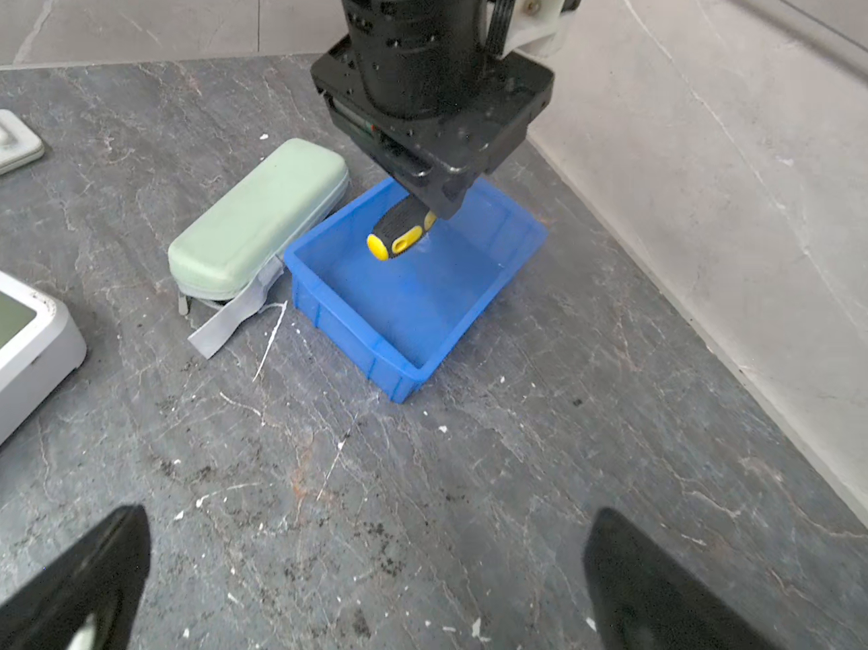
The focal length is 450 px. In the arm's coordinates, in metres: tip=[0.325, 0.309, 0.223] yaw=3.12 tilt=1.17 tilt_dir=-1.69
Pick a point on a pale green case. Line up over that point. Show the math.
Pale green case: pixel (224, 259)
Where the gripper would land: (287, 611)
Offset right in the picture ≈ -0.072 m
Offset up in the picture ≈ 0.194 m
Picture right, in the arm's axes = (cos(yaw), sin(yaw)) = (cos(3.12), sin(3.12)) = (-1.000, 0.022)
Picture up, in the arm's axes = (-sin(yaw), cos(yaw)) = (-0.022, -1.000)
Move = offset right × picture right + offset up × picture up = -0.072 × (-1.000, 0.022) + 0.194 × (-0.022, -1.000) = (0.068, -0.196) m
Goal = tip + move = (0.325, 0.309) + (0.068, -0.196) = (0.393, 0.113) m
Distance to move = √(0.068² + (-0.196)²) = 0.207 m
Lined up to begin with (within 0.02 m)? 0.207 ≥ 0.02, so no
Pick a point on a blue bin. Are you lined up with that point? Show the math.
Blue bin: pixel (394, 309)
Where the gripper would land: (287, 611)
Offset right in the picture ≈ 0.066 m
Offset up in the picture ≈ 0.193 m
Picture right, in the arm's axes = (cos(yaw), sin(yaw)) = (cos(3.12), sin(3.12)) = (-1.000, 0.022)
Picture up, in the arm's axes = (-sin(yaw), cos(yaw)) = (-0.022, -1.000)
Move = offset right × picture right + offset up × picture up = 0.066 × (-1.000, 0.022) + 0.193 × (-0.022, -1.000) = (-0.070, -0.192) m
Goal = tip + move = (0.325, 0.309) + (-0.070, -0.192) = (0.255, 0.117) m
Distance to move = √((-0.070)² + (-0.192)²) = 0.204 m
Lined up (within 0.02 m)? 0.204 ≥ 0.02, so no
